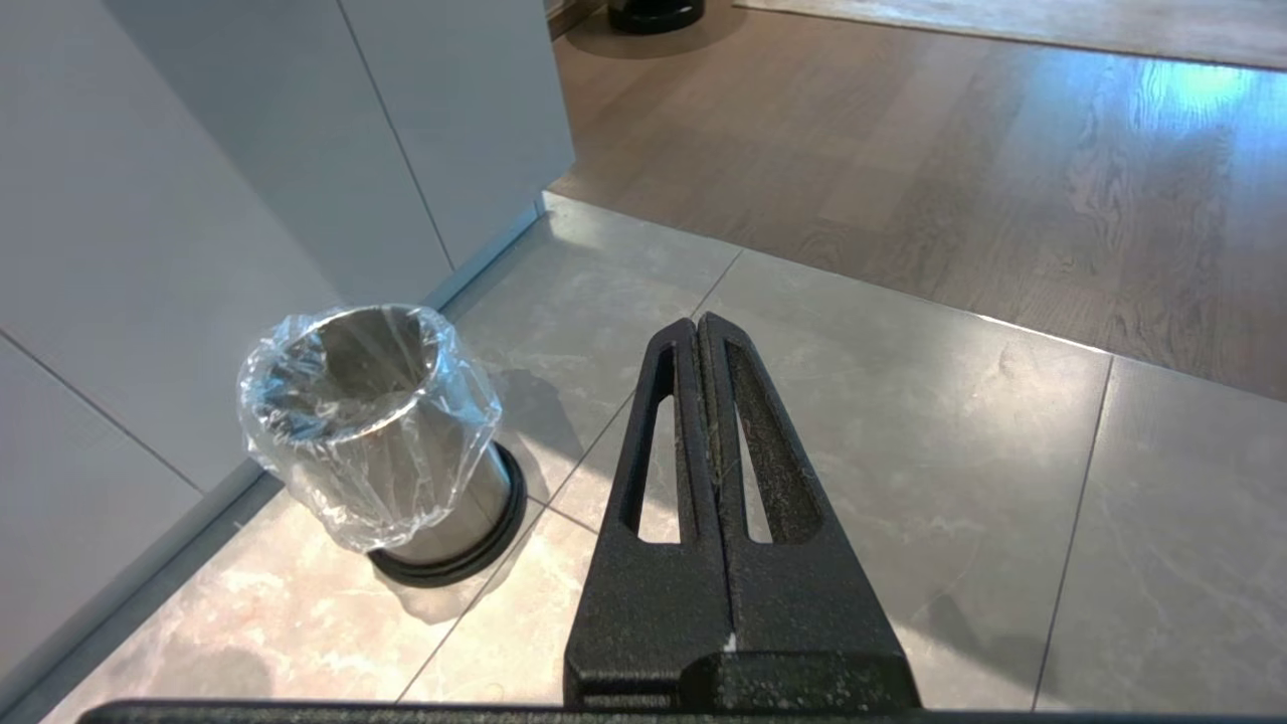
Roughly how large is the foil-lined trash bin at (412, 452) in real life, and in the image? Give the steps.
Physical span: about 37.3 cm
Edge pixels: (283, 321), (506, 547)
Span in pixels = sqrt((506 - 283)^2 + (547 - 321)^2) = 317 px
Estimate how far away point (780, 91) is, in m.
1.486
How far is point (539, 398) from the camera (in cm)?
97.8
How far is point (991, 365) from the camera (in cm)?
91.9
